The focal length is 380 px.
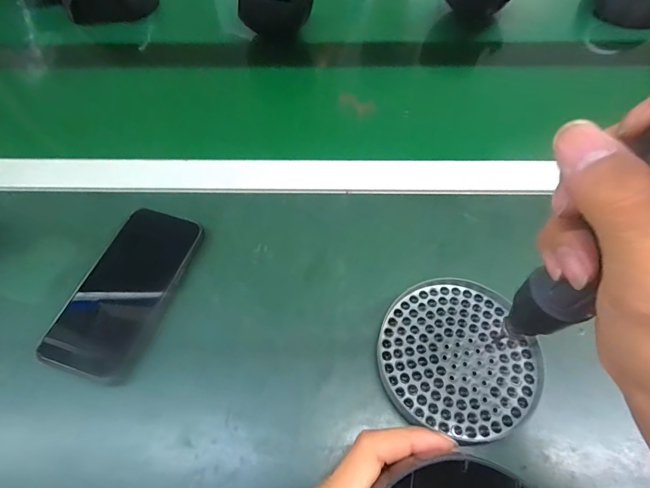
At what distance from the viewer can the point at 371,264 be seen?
0.342m

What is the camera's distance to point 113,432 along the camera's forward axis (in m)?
0.270

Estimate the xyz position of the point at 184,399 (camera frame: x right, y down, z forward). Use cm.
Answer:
(-10.2, 11.3, 27.7)

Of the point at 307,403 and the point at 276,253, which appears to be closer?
the point at 307,403

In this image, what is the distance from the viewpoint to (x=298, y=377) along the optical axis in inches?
11.34

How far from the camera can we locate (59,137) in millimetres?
1000

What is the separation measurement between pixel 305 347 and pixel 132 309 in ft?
0.478

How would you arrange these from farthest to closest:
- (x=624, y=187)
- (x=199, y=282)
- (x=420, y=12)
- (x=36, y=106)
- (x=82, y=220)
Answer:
1. (x=420, y=12)
2. (x=36, y=106)
3. (x=82, y=220)
4. (x=199, y=282)
5. (x=624, y=187)

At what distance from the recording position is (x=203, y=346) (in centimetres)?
29.7

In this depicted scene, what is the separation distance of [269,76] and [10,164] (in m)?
0.332

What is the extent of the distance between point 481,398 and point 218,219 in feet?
0.861

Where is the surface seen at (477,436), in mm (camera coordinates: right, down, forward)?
(101, 127, 251)

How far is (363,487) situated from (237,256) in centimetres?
20.9

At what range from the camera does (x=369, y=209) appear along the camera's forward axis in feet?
1.208

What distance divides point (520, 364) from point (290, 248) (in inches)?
8.08

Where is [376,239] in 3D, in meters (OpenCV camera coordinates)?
(0.047, -0.004, 0.354)

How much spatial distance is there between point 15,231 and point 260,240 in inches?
8.84

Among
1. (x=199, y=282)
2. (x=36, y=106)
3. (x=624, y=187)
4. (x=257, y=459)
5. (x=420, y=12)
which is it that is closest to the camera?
(x=624, y=187)

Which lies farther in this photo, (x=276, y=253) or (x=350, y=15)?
(x=350, y=15)

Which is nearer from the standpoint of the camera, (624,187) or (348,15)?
(624,187)

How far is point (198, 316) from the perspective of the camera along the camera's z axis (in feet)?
1.007

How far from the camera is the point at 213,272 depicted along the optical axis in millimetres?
325

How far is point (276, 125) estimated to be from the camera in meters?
0.614
